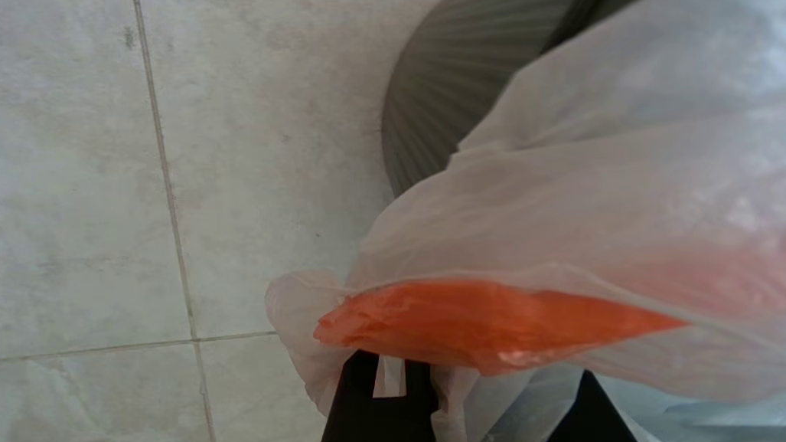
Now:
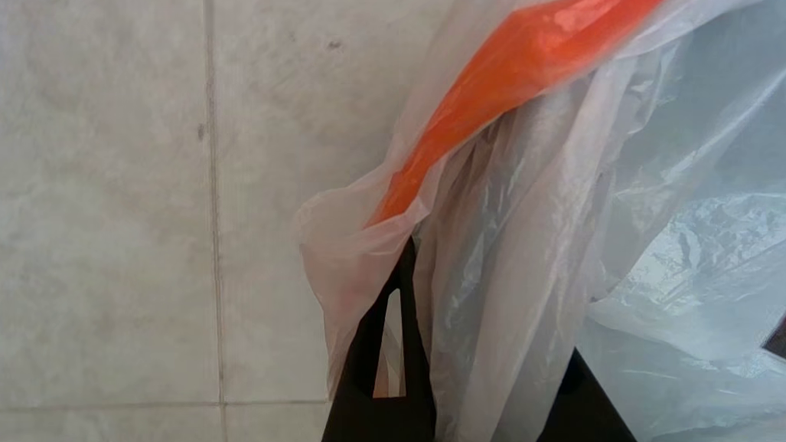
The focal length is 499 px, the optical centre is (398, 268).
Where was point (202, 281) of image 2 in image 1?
[155, 213]
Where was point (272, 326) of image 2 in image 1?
[238, 257]
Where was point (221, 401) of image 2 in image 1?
[194, 338]
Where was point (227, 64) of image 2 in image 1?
out of view
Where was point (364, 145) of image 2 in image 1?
[322, 46]
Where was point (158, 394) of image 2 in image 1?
[124, 336]
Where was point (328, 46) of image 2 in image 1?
out of view
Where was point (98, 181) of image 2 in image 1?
[14, 103]
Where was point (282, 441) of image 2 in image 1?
[262, 373]
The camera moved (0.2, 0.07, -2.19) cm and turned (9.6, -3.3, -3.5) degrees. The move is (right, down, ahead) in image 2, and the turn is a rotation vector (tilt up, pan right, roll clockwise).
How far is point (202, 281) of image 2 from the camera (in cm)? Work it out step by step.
Match in image 1: (155, 213)
Lens distortion: small
Without the rotation = (155, 213) rotated by (-9.6, 3.3, 3.5) degrees = (192, 284)
Shift in x = 192 − 202 = -10 px
Pixels from centre = 192 − 398 = -206 px
Depth = (focal length × move right − pixels from centre × move ahead) / shift = (499 × 0.2 − (-206) × (-2.19)) / (-10) = (99.8 − 451.14) / (-10) = -351.34 / (-10) = 35.1 cm
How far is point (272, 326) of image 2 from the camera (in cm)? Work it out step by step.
Match in image 1: (238, 257)
Lens distortion: small
Without the rotation = (238, 257) rotated by (-9.6, 3.3, 3.5) degrees = (266, 332)
Shift in x = 266 − 272 = -6 px, too small to triangulate
Depth by eye ≈ 35.7 cm
